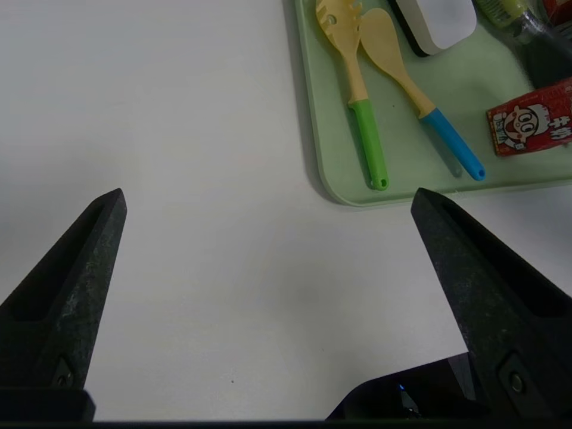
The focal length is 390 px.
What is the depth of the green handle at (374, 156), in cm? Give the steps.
Real size ≈ 7.7 cm
Edge pixels: (359, 101), (384, 189)
Size in the image = sqrt((384 - 359)^2 + (189 - 101)^2) = 91 px
Distance = focal length * real size / size in the image = 390 * 7.7 / 91 = 33.0 cm
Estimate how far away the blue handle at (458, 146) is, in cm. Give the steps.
Real size ≈ 7.7 cm
Edge pixels: (429, 113), (485, 177)
Size in the image = sqrt((485 - 429)^2 + (177 - 113)^2) = 85 px
Distance = focal length * real size / size in the image = 390 * 7.7 / 85 = 35.3 cm
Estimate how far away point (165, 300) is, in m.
0.28
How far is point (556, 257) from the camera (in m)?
0.38
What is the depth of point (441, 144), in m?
0.35
